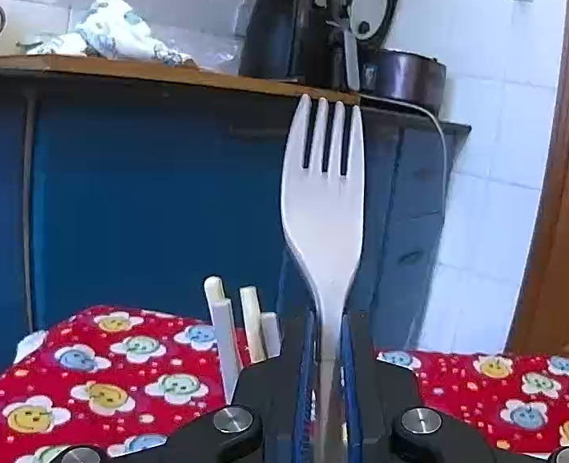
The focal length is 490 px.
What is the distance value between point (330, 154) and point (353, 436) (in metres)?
0.090

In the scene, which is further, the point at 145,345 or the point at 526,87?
the point at 526,87

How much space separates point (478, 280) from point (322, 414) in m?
1.456

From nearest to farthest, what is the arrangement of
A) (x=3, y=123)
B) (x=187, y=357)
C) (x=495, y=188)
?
(x=187, y=357), (x=3, y=123), (x=495, y=188)

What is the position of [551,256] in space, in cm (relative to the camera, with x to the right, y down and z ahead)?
(74.8, 8.1, 125.1)

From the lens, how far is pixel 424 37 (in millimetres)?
1442

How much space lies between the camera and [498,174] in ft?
4.468

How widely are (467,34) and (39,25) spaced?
1189 millimetres

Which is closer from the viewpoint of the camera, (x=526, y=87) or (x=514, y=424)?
(x=514, y=424)

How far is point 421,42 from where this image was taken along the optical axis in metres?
1.448

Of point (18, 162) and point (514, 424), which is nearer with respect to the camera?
point (514, 424)

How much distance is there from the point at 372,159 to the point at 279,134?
32.0 cm

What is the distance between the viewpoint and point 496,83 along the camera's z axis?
1322mm

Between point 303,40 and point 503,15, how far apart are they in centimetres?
68.0

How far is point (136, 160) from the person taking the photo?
1.954ft

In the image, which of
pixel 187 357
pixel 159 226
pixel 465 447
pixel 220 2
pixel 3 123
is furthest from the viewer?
pixel 220 2

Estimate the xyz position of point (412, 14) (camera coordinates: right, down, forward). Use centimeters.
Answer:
(40.5, -69.7, 145.1)

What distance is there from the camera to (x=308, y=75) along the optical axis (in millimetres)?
1079

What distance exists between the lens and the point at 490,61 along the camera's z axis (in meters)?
1.323

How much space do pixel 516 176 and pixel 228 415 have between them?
1431mm

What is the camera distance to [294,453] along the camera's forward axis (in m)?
0.078

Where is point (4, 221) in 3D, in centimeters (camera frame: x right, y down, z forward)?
(-30.8, -0.5, 48.2)

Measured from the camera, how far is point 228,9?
4.105 feet
